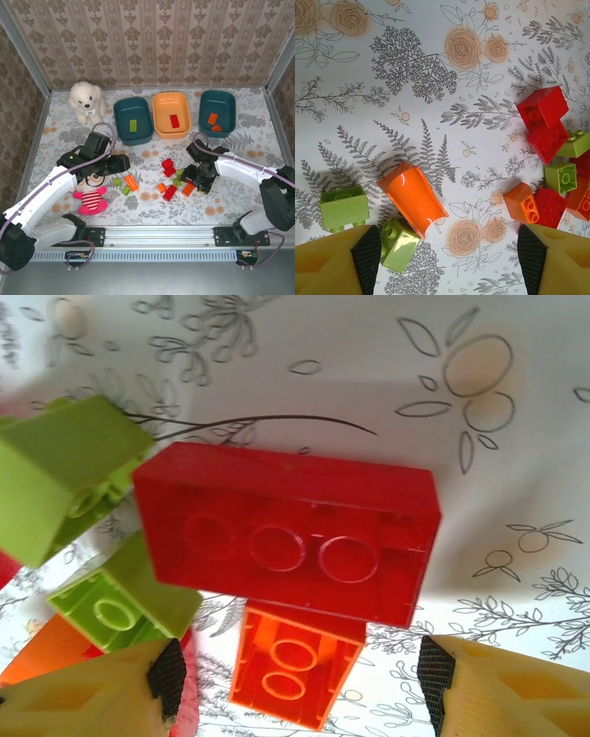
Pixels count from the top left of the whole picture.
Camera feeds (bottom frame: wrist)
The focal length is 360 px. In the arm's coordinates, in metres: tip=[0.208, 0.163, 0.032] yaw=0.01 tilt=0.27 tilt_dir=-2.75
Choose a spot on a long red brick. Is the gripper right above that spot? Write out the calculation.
Long red brick: pixel (286, 533)
Where the gripper would land: (304, 644)
Error right in the picture ≈ -0.004 m
Error up in the picture ≈ 0.034 m
Picture right, in the arm's axes = (cos(yaw), sin(yaw)) = (cos(0.01), sin(0.01)) = (1.000, 0.010)
Picture up, in the arm's axes = (-sin(yaw), cos(yaw)) = (-0.010, 1.000)
Move = error right × picture right + error up × picture up = -0.004 × (1.000, 0.010) + 0.034 × (-0.010, 1.000) = (-0.004, 0.034) m
Target = tip + move = (0.208, 0.163) + (-0.004, 0.034) = (0.204, 0.197) m
Distance to move = √((-0.004)² + 0.034²) = 0.034 m
Lined up (within 0.02 m)? 0.034 ≥ 0.02, so no
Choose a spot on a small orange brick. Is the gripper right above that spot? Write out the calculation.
Small orange brick: pixel (294, 667)
Where the gripper would land: (304, 644)
Error right in the picture ≈ -0.003 m
Error up in the picture ≈ -0.011 m
Picture right, in the arm's axes = (cos(yaw), sin(yaw)) = (cos(0.01), sin(0.01)) = (1.000, 0.010)
Picture up, in the arm's axes = (-sin(yaw), cos(yaw)) = (-0.010, 1.000)
Move = error right × picture right + error up × picture up = -0.003 × (1.000, 0.010) + (-0.011) × (-0.010, 1.000) = (-0.003, -0.011) m
Target = tip + move = (0.208, 0.163) + (-0.003, -0.011) = (0.205, 0.152) m
Distance to move = √((-0.003)² + (-0.011)²) = 0.011 m
Lined up (within 0.02 m)? 0.011 < 0.02, so yes
